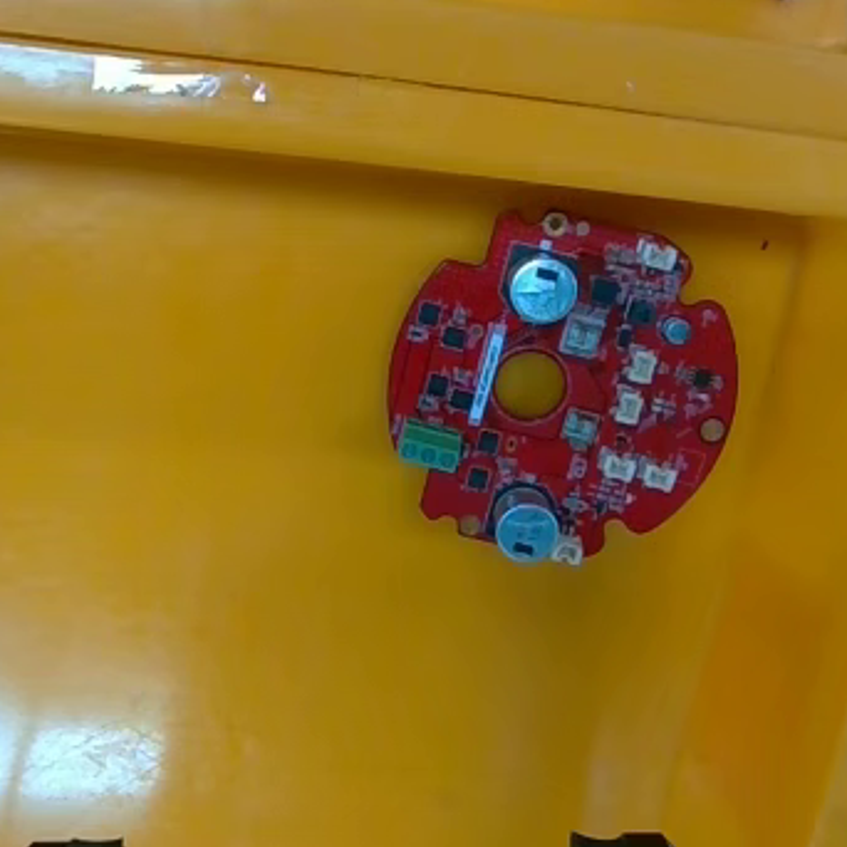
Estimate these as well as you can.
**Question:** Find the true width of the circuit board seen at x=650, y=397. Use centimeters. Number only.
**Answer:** 9.2

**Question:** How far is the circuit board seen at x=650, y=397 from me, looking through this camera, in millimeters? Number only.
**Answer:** 259

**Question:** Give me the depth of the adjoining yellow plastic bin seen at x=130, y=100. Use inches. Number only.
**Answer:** 7.0

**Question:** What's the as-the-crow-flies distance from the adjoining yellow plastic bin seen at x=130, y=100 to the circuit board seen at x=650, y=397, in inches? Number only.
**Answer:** 6.1

